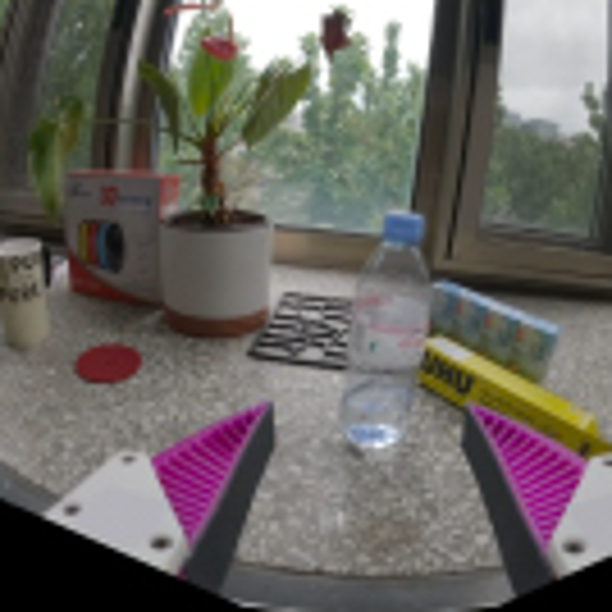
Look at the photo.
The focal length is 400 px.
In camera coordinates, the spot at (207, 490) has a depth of 102 mm.
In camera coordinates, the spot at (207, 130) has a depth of 532 mm.
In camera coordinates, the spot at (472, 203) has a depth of 733 mm.
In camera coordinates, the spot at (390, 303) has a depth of 301 mm.
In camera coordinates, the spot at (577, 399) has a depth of 419 mm.
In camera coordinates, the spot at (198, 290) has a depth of 519 mm.
